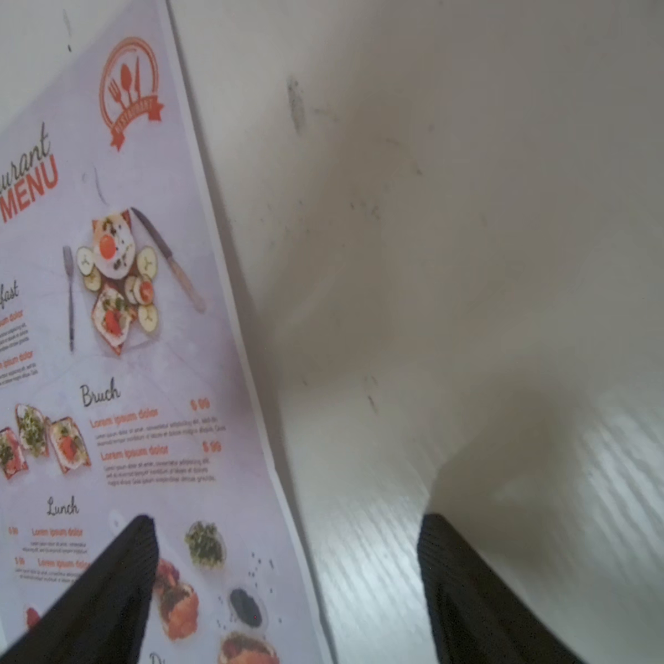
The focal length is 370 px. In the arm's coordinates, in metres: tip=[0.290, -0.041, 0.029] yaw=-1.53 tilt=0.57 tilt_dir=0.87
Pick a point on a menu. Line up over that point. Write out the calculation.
Menu: at (66, 240)
Spot straight below the gripper: (318, 491)
Error right in the image ≈ -0.107 m
Error up in the image ≈ 0.077 m
Image right, in the arm's axes = (cos(yaw), sin(yaw)) = (cos(-1.53), sin(-1.53)) = (0.041, -0.999)
Image up, in the arm's axes = (-sin(yaw), cos(yaw)) = (0.999, 0.041)
Move = error right * image right + error up * image up = -0.107 * (0.041, -0.999) + 0.077 * (0.999, 0.041) = (0.073, 0.110) m
New position = tip + move = (0.290, -0.041) + (0.073, 0.110) = (0.363, 0.069) m
Distance to move = sqrt(0.073^2 + 0.110^2) = 0.132 m
Lined up to begin with (within 0.02 m)? 0.132 >= 0.02, so no
